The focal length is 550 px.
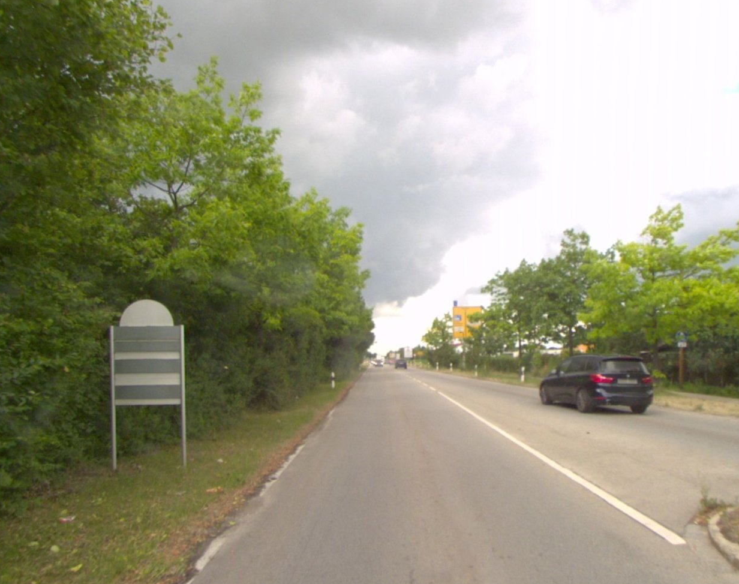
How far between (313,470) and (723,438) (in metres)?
8.44

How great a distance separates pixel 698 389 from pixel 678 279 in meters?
7.81

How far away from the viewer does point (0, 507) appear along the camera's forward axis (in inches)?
199

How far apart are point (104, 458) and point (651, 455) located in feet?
28.9

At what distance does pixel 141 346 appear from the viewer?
331 inches

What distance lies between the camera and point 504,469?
25.8 ft

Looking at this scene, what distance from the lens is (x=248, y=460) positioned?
9.21 m

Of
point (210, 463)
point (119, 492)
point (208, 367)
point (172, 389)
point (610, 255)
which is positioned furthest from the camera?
point (610, 255)

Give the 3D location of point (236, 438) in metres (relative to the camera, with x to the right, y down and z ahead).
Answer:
(-2.91, 3.30, 12.19)

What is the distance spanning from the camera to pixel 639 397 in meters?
12.2

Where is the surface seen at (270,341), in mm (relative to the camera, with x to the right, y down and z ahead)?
(-3620, 1957, 20904)

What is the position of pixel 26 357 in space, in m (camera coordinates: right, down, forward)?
(-3.23, 0.66, 5.49)

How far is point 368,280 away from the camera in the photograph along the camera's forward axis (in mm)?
21107

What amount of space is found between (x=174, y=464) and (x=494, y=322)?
101ft

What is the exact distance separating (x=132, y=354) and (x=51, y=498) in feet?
7.25

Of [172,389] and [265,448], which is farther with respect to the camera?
[265,448]

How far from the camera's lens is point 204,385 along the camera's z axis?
480 inches

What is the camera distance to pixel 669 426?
12.4 metres

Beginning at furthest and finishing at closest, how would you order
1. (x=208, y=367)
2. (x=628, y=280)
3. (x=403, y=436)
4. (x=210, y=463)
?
(x=628, y=280) > (x=208, y=367) > (x=403, y=436) > (x=210, y=463)

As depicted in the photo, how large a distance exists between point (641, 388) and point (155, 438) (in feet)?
34.8

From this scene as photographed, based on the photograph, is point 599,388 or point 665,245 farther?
point 665,245

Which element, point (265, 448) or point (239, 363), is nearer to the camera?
point (265, 448)

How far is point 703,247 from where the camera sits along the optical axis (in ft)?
61.5
